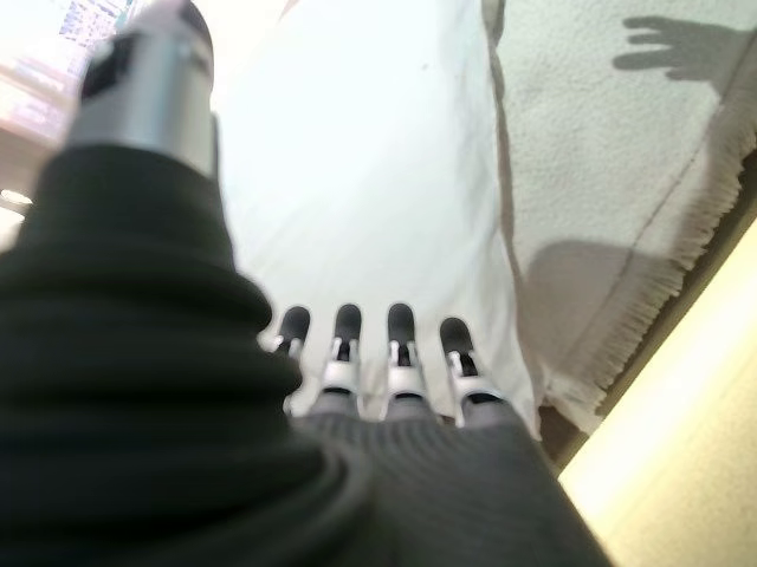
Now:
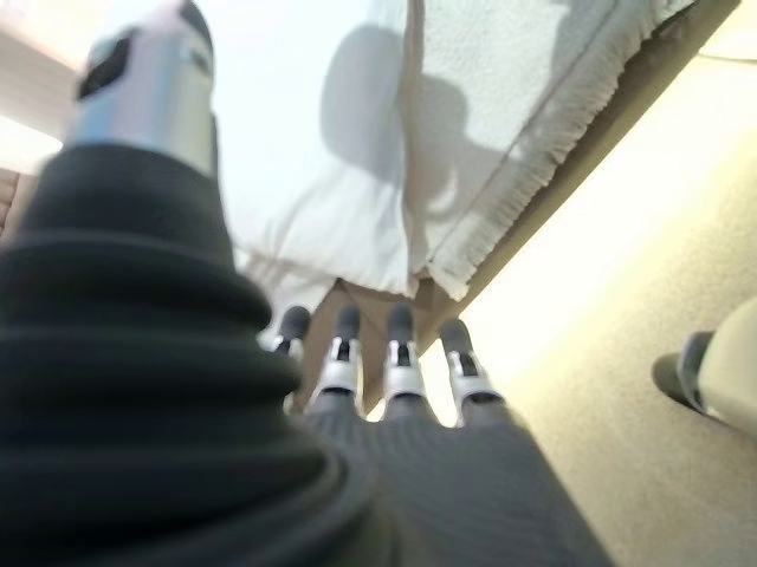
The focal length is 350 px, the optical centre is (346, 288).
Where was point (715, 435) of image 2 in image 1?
out of view
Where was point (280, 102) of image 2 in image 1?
[367, 235]
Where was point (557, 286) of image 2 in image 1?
[697, 396]
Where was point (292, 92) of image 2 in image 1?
[379, 226]
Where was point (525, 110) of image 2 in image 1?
[639, 220]
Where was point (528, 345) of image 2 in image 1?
[674, 472]
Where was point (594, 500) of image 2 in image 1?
out of view
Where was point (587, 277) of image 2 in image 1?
[733, 384]
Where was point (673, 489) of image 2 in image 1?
out of view
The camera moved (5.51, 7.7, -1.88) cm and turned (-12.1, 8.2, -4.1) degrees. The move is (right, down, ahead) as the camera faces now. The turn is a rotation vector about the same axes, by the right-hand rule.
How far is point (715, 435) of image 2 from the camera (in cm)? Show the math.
Same point in image 1: out of view, so can't triangulate
Estimated depth ≈ 44.2 cm
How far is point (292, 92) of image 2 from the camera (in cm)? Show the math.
Same point in image 1: (379, 226)
Lens distortion: small
Without the rotation = (379, 226) rotated by (12.1, -8.2, 4.1) degrees = (337, 147)
Shift in y = 147 − 92 = 55 px
Pixels from centre = 147 − 288 = -141 px
Depth = (focal length × move down − pixels from centre × move ahead) / shift = (350 × 7.7 − (-141) × (-1.88)) / 55 = (2695 − 265.08) / 55 = 2429.92 / 55 = 44.2 cm
